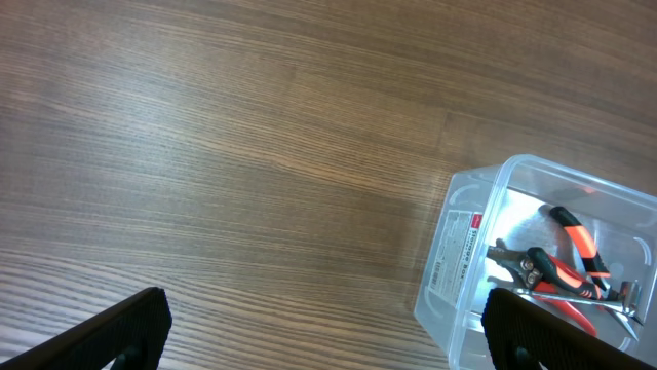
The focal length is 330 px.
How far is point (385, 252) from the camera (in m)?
0.344
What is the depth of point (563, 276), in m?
0.349
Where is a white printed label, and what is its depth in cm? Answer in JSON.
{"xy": [459, 229], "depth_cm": 29.5}
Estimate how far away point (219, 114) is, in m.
0.316
